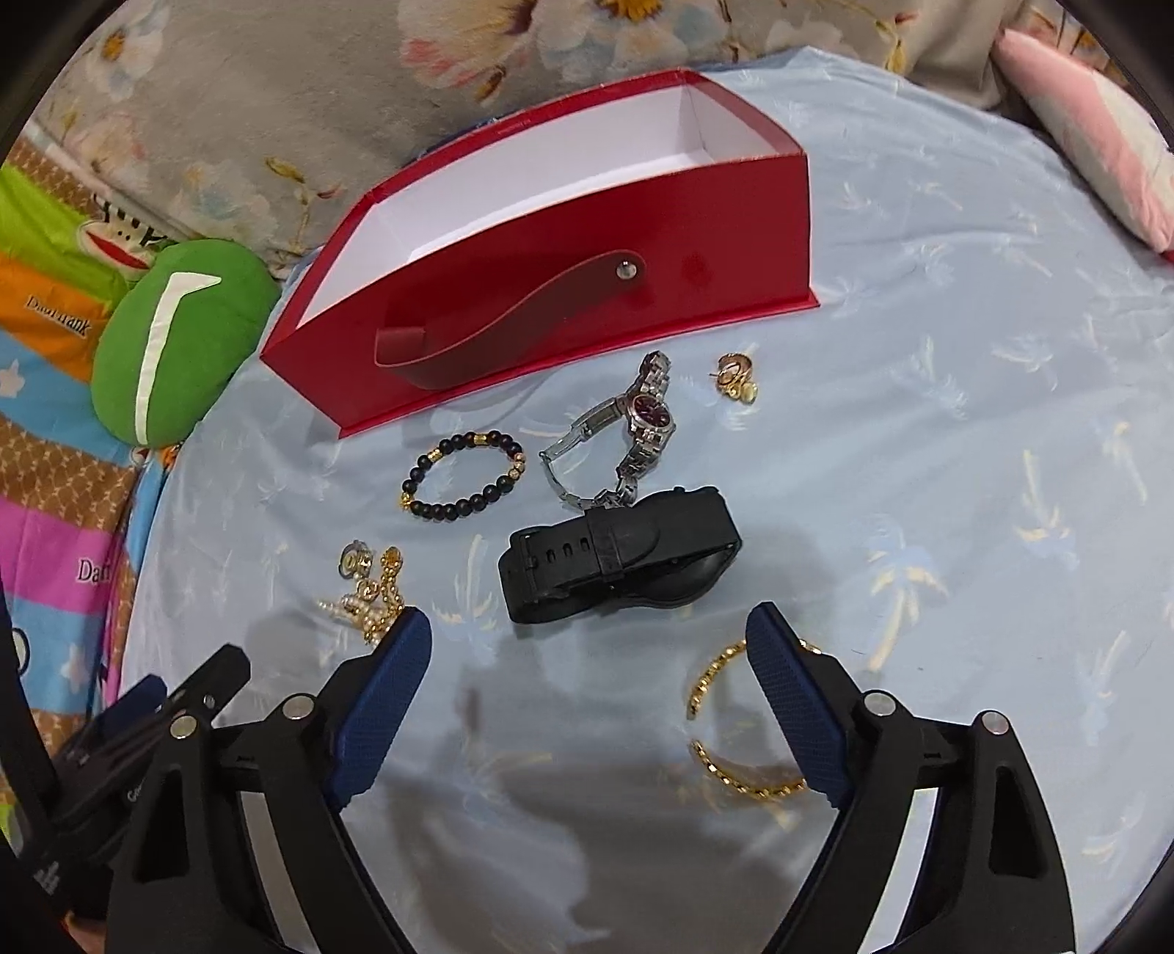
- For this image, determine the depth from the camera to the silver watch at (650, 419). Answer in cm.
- Its depth is about 20.0 cm.
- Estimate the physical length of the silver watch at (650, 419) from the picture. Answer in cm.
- Approximately 6.4 cm.
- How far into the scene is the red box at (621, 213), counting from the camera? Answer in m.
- 0.170 m, roughly.
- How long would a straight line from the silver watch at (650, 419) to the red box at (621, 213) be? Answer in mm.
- Around 94 mm, point to point.
